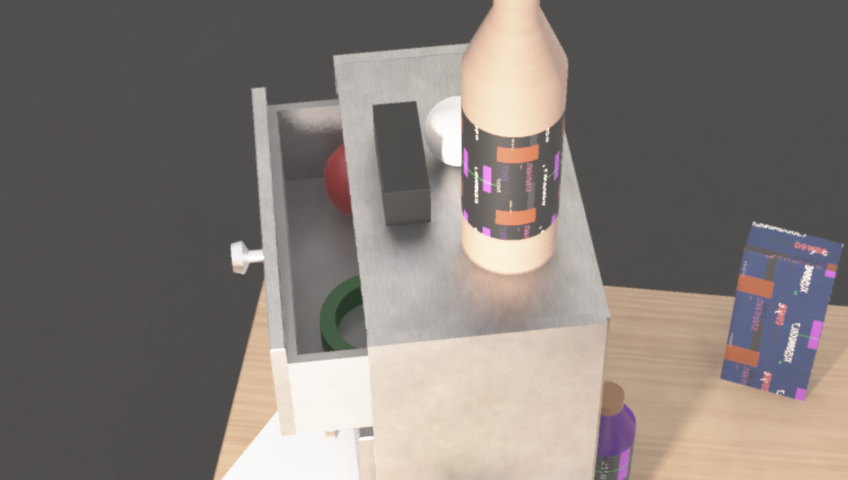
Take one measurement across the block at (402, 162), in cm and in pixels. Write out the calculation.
Actual span ~ 3.7 cm
Opposite edges: (378, 166), (425, 160)
Span in the image = sqrt((425 - 378)**2 + (166 - 160)**2) = 47 px
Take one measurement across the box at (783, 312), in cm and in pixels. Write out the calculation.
Actual span ~ 8.6 cm
Opposite edges: (735, 300), (823, 322)
Span in the image = sqrt((823 - 735)**2 + (322 - 300)**2) = 91 px
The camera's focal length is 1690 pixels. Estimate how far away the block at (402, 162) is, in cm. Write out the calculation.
Distance from the camera = focal length * actual span / span in the image = 1690 * 3.7 / 47 = 133.0 cm
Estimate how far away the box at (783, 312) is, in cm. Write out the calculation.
Distance from the camera = focal length * actual span / span in the image = 1690 * 8.6 / 91 = 159.7 cm
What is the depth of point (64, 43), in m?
3.152
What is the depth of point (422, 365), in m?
1.298
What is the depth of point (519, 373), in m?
1.319
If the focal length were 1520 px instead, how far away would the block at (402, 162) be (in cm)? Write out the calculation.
Distance from the camera = focal length * actual span / span in the image = 1520 * 3.7 / 47 = 119.7 cm
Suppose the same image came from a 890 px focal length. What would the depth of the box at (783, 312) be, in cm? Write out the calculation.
Distance from the camera = focal length * actual span / span in the image = 890 * 8.6 / 91 = 84.1 cm
